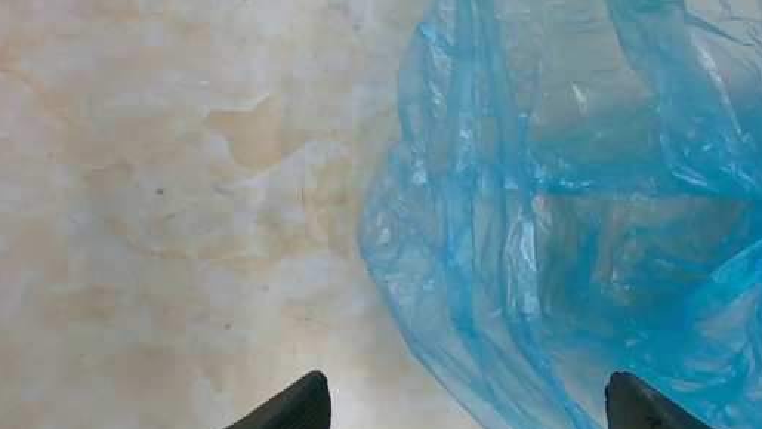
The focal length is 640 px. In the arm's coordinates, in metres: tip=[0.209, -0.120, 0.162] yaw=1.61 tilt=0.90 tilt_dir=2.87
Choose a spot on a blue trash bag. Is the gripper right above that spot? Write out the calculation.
Blue trash bag: pixel (727, 191)
Going straight down, the gripper lands at: (348, 341)
Offset right in the picture ≈ 0.173 m
Offset up in the picture ≈ 0.071 m
Picture right, in the arm's axes = (cos(yaw), sin(yaw)) = (cos(1.61), sin(1.61)) = (-0.039, 0.999)
Picture up, in the arm's axes = (-sin(yaw), cos(yaw)) = (-0.999, -0.039)
Move = offset right * picture right + offset up * picture up = 0.173 * (-0.039, 0.999) + 0.071 * (-0.999, -0.039) = (-0.078, 0.170) m
New position = tip + move = (0.209, -0.120) + (-0.078, 0.170) = (0.131, 0.050) m
Distance to move = sqrt((-0.078)^2 + 0.170^2) = 0.187 m
Lined up (within 0.02 m)? 0.187 >= 0.02, so no
